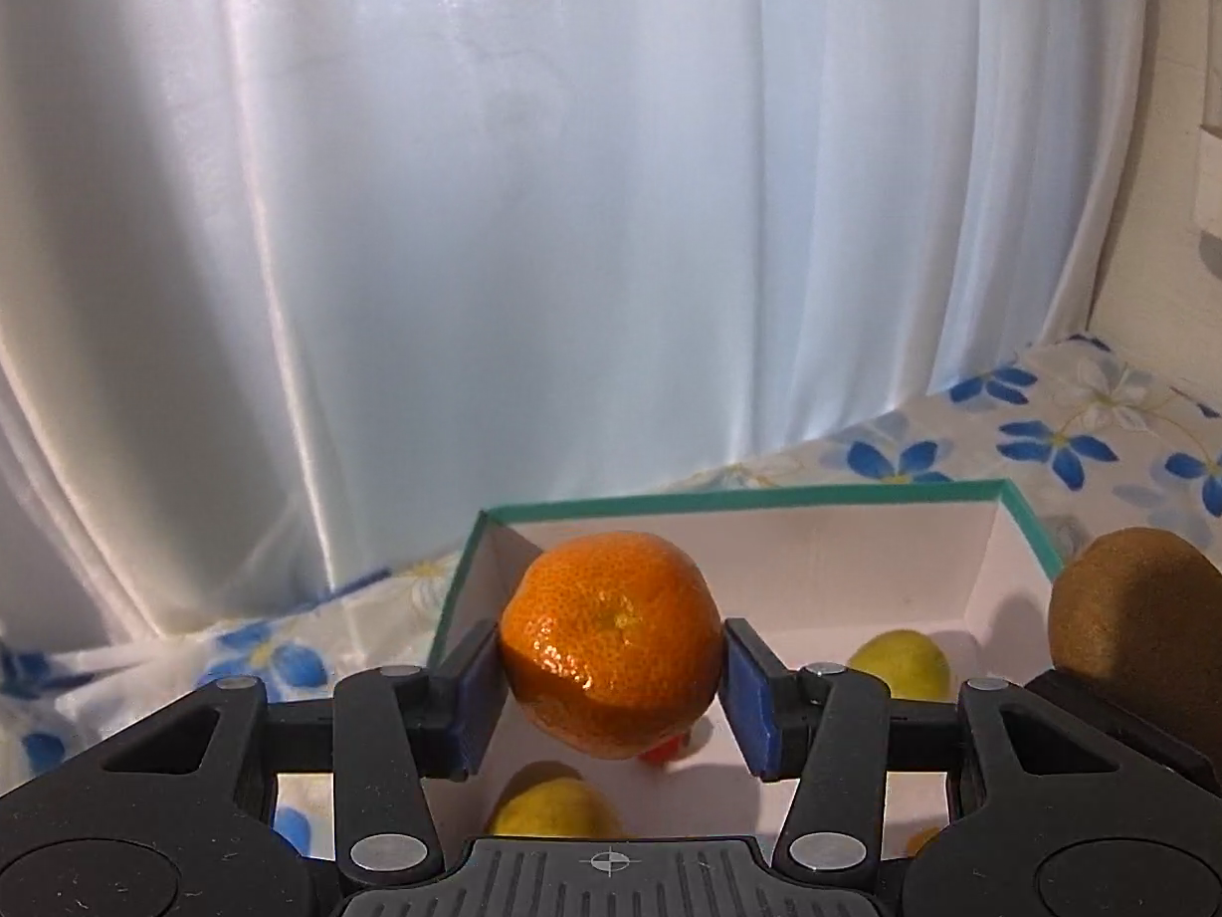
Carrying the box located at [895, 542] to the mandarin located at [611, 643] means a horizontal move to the left in the frame.
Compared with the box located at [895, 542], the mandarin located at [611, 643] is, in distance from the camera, closer.
